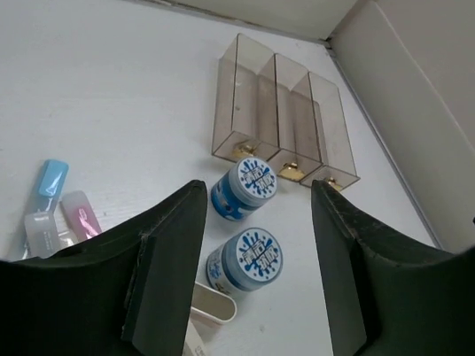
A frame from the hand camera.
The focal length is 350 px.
Q1. The round blue-and-white jar at <246, 263>, left or right of the fingertips, and how much?
A1. I'd say 2.1 cm left.

Q2. The purple highlighter at <79, 213>, left or right of the fingertips, and how much?
A2. I'd say 19.1 cm left.

Q3. How far ahead along the tool axis is the round blue-and-white jar at <246, 263> from the TCP?
A3. 5.5 cm more.

